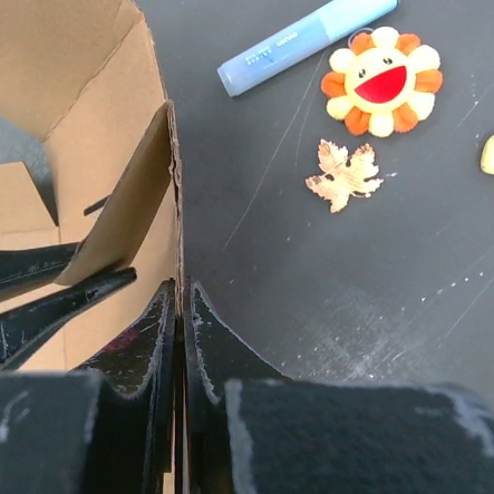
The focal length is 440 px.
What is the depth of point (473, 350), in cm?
26.5
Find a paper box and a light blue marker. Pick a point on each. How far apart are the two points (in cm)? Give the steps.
Paper box: pixel (63, 52), depth ≈ 22.0 cm
Light blue marker: pixel (369, 0), depth ≈ 26.8 cm
Offset across the image ≈ 18.3 cm
Depth offset = 26.8 - 22.0 = 4.8 cm
Total distance = √(offset across the image² + depth offset²) = √(18.3² + 4.8²) = 18.9 cm
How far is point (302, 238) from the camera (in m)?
0.29
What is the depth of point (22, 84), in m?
0.25
